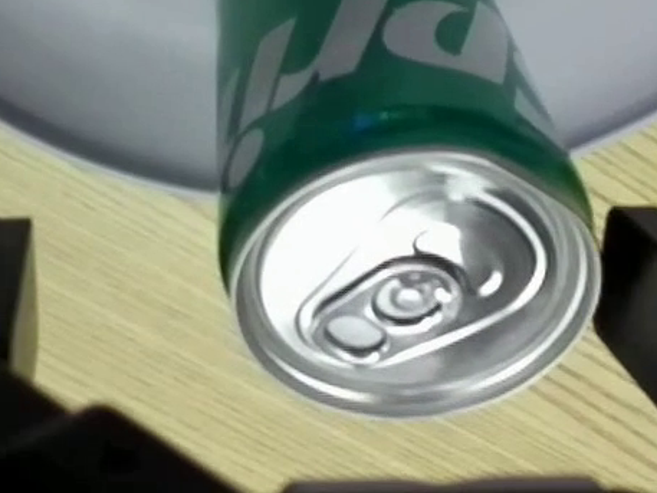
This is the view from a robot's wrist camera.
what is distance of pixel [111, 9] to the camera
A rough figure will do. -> 24 cm
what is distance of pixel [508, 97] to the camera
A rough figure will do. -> 16 cm
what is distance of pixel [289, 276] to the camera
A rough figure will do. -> 16 cm
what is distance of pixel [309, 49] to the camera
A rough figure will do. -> 17 cm
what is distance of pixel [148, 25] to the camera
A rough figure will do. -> 24 cm
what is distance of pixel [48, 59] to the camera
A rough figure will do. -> 24 cm
